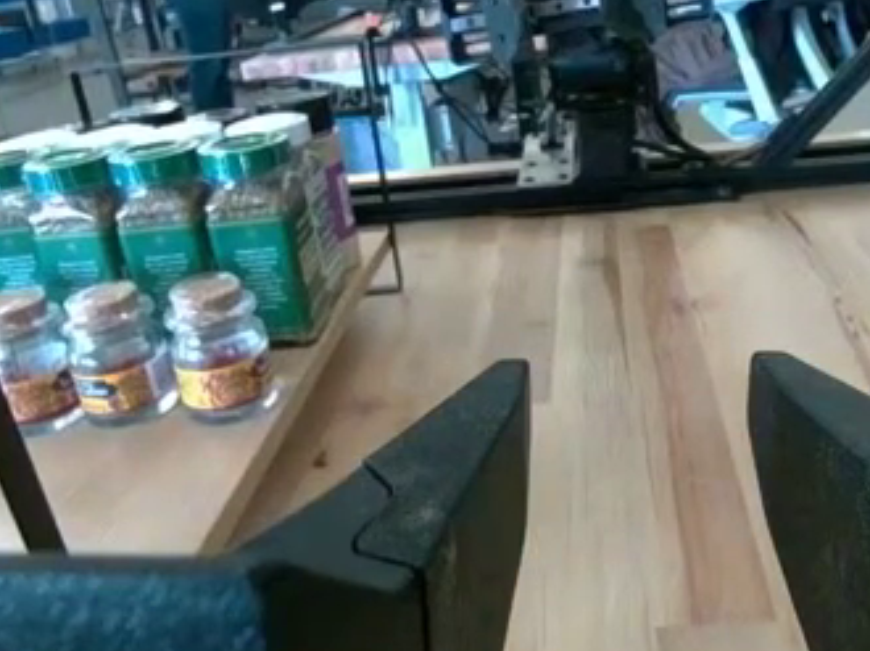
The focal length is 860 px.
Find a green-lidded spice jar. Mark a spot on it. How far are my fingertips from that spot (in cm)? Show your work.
Where the fingertips would meet: pixel (645, 394), depth ~ 11.0 cm
Green-lidded spice jar: pixel (67, 175), depth ~ 41.4 cm
Ahead = object depth - fingertip depth = 41.4 - 11.0 = 30.4 cm
Right of the fingertips ~ -25.4 cm
Down from the fingertips ~ -5.3 cm
Straight-line distance = sqrt(ahead**2 + right**2 + down**2) = sqrt(30.4**2 + (-25.4)**2 + (-5.3)**2) = 40.0 cm
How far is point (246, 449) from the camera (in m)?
0.364
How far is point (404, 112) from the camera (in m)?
2.299
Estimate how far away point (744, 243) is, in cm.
64.5
